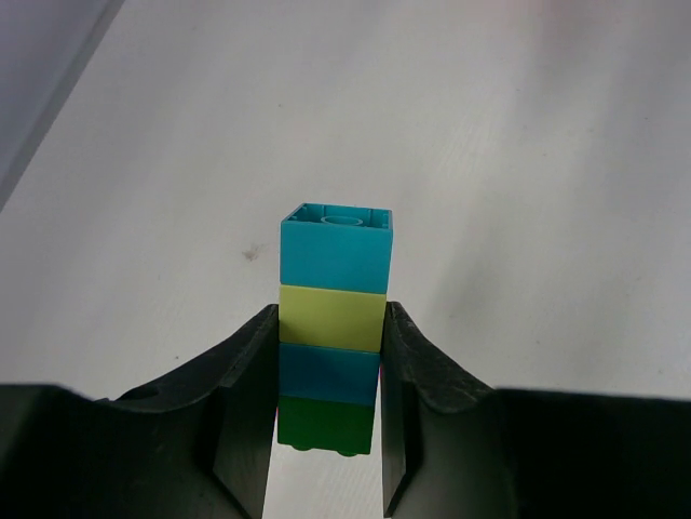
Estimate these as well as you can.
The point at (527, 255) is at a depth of 13.3 inches.
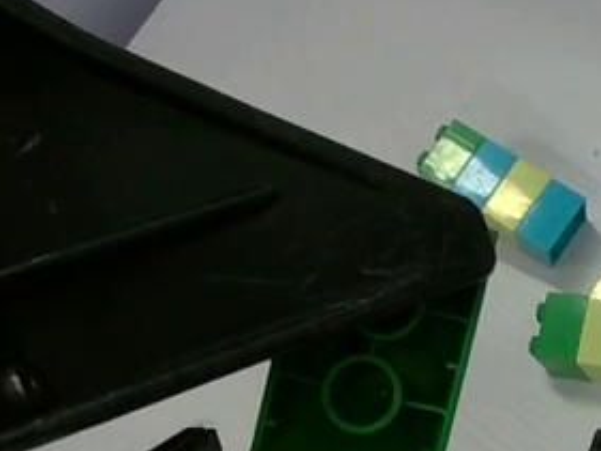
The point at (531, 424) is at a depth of 14.8 inches.
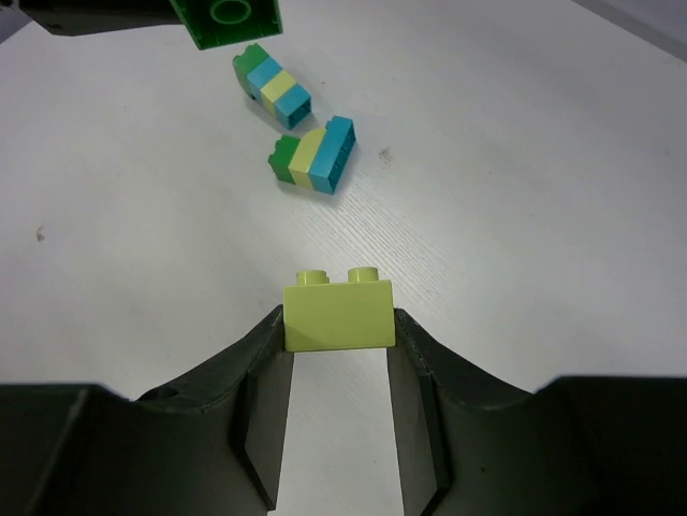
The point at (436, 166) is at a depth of 15.2 inches.
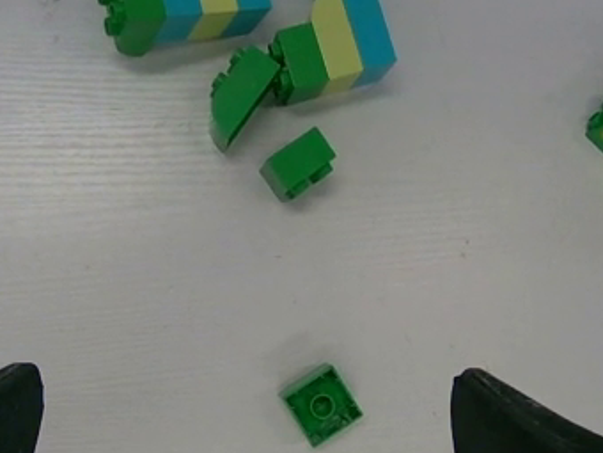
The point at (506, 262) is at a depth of 15.9 inches.
